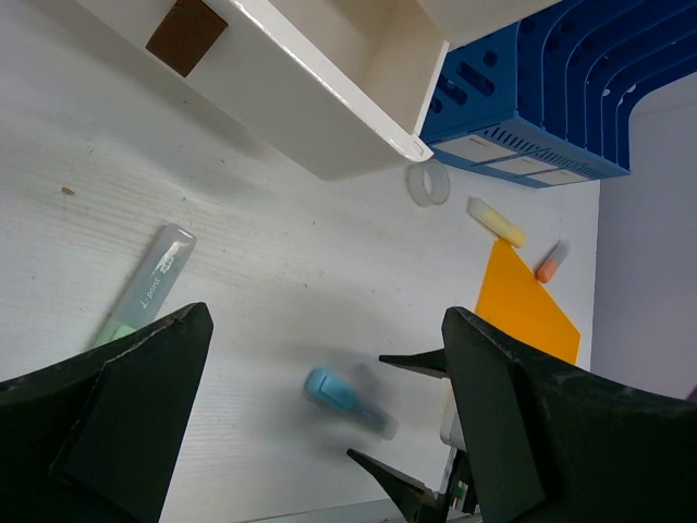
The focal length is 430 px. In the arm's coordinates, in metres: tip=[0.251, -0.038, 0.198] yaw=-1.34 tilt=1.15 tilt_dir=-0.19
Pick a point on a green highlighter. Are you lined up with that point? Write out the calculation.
Green highlighter: at (136, 309)
Spot straight below the gripper: (149, 309)
Offset right in the picture ≈ -0.011 m
Offset up in the picture ≈ 0.000 m
Picture right, in the arm's axes = (cos(yaw), sin(yaw)) = (cos(-1.34), sin(-1.34)) = (0.229, -0.973)
Picture up, in the arm's axes = (-sin(yaw), cos(yaw)) = (0.973, 0.229)
Move = offset right × picture right + offset up × picture up = -0.011 × (0.229, -0.973) + 0.000 × (0.973, 0.229) = (-0.003, 0.011) m
New position = tip + move = (0.251, -0.038) + (-0.003, 0.011) = (0.248, -0.027) m
Distance to move = √((-0.003)² + 0.011²) = 0.011 m
Lined up (within 0.02 m)? 0.011 < 0.02, so yes
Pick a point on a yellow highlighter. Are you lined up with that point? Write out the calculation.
Yellow highlighter: at (480, 209)
Spot straight below the gripper: (149, 309)
Offset right in the picture ≈ 0.384 m
Offset up in the picture ≈ 0.123 m
Picture right, in the arm's axes = (cos(yaw), sin(yaw)) = (cos(-1.34), sin(-1.34)) = (0.229, -0.973)
Picture up, in the arm's axes = (-sin(yaw), cos(yaw)) = (0.973, 0.229)
Move = offset right × picture right + offset up × picture up = 0.384 × (0.229, -0.973) + 0.123 × (0.973, 0.229) = (0.208, -0.345) m
New position = tip + move = (0.251, -0.038) + (0.208, -0.345) = (0.459, -0.383) m
Distance to move = √(0.208² + (-0.345)²) = 0.403 m
Lined up (within 0.02 m)? 0.403 ≥ 0.02, so no
